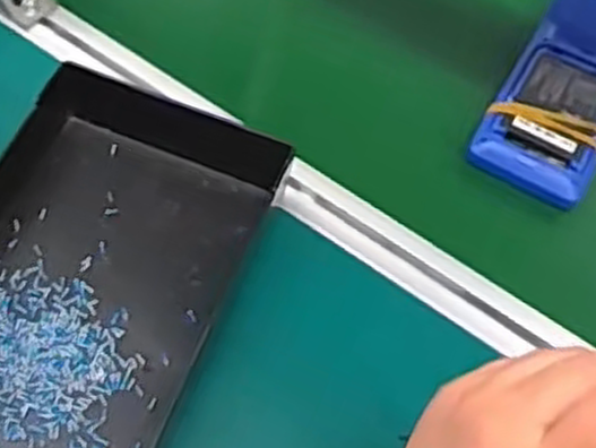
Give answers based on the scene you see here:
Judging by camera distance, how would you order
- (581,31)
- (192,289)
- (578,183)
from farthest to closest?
(581,31) → (578,183) → (192,289)

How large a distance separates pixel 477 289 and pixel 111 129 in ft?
0.864

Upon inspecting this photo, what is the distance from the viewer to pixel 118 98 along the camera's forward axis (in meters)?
0.597

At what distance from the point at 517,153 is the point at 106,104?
0.932ft

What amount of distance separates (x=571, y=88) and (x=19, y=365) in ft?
1.429

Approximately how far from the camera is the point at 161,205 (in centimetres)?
56.2

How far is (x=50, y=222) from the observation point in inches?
21.30

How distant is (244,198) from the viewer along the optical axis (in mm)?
578

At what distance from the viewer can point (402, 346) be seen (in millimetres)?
543

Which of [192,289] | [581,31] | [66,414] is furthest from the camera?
[581,31]

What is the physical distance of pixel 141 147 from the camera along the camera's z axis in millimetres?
592

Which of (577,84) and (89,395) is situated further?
(577,84)

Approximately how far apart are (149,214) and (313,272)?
4.28 inches

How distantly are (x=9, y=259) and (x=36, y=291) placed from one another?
1.16 inches

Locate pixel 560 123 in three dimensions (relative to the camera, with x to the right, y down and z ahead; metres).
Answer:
(0.182, -0.070, 0.643)

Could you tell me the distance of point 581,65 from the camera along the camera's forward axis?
685 millimetres

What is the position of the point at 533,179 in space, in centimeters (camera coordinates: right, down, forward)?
(15.9, -3.1, 62.6)

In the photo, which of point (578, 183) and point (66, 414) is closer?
point (66, 414)

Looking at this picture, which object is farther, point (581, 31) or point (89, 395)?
point (581, 31)

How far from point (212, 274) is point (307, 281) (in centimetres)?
5.9

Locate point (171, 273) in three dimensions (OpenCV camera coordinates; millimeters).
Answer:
(-77, 30, 536)

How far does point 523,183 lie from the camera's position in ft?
2.053

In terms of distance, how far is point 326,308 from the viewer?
0.547 m
